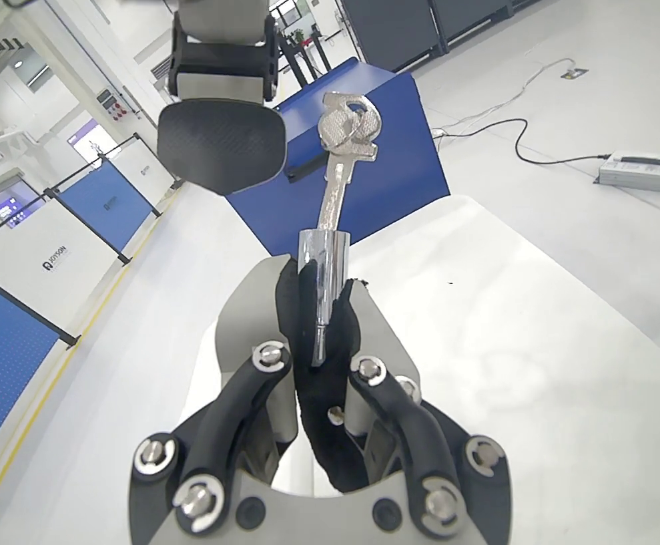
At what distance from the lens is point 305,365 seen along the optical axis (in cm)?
10.7

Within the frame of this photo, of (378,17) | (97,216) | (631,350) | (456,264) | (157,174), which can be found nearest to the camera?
(631,350)

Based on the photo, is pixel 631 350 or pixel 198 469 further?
pixel 631 350

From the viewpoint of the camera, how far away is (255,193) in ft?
2.094

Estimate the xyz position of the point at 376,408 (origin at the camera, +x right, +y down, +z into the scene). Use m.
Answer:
(0.012, 0.034, 0.079)

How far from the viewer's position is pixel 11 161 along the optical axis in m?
4.612

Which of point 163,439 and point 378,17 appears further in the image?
point 378,17

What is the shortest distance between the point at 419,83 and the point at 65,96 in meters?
5.420

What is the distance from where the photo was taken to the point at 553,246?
3.780 ft

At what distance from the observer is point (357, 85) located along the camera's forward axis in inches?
27.05

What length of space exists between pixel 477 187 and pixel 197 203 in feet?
12.854

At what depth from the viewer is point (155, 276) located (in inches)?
122.34

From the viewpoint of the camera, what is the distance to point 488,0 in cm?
345.4

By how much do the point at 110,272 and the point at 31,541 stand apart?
3.159 metres

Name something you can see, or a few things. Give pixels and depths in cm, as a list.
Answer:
- key (342, 165): 12.7 cm
- lock (325, 260): 11.2 cm

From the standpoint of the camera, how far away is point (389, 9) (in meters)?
3.450

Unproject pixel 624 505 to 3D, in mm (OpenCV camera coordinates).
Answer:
(215, 169, 208)

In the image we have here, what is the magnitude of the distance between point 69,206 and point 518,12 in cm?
567.9
